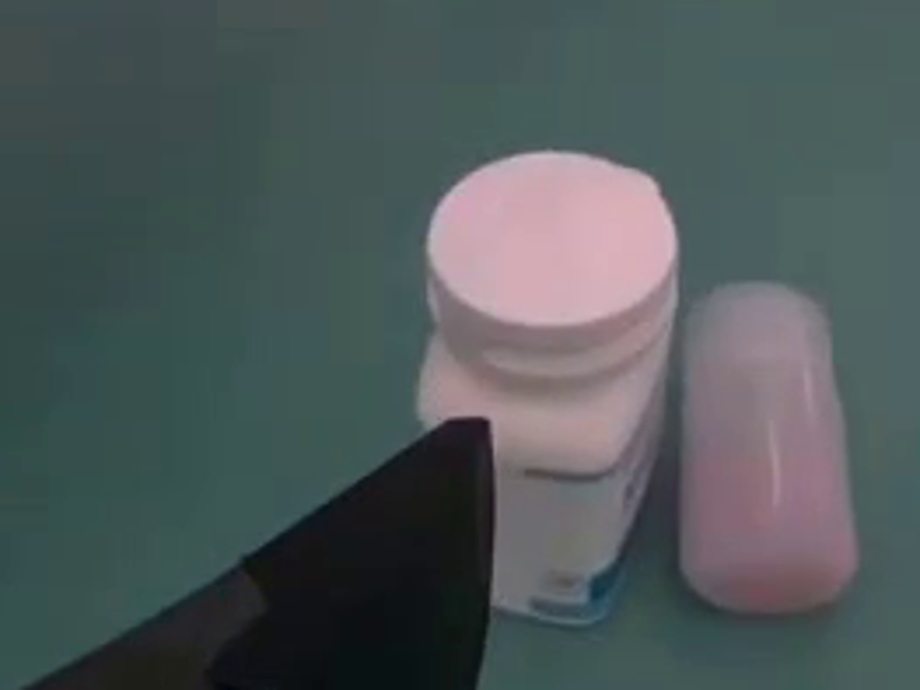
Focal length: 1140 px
Any idea how wide the small pinkish bottle at pixel (x=764, y=450) is? Approximately 3.1cm.
Estimate the physical length of the small pinkish bottle at pixel (x=764, y=450) from the picture. That's around 6.7cm.
how far apart the small pinkish bottle at pixel (x=764, y=450) and the upright white-capped medicine bottle at pixel (x=550, y=369) Looks like 5.8cm.
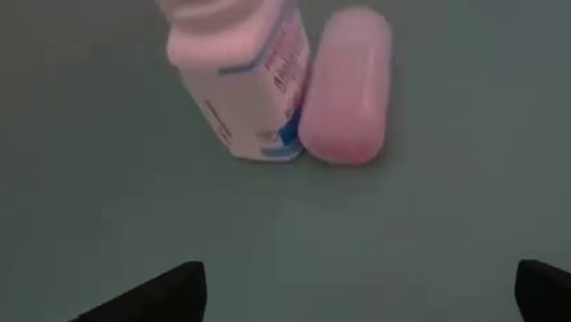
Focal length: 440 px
Any idea how wide the pink capsule-shaped bottle at pixel (x=346, y=86) is? Approximately 3.2cm.
Estimate the physical length of the pink capsule-shaped bottle at pixel (x=346, y=86) from the picture. That's around 6.9cm.
how far apart the upright white bottle at pixel (x=229, y=57) and the pink capsule-shaped bottle at pixel (x=346, y=86) Looks like 4.6cm.
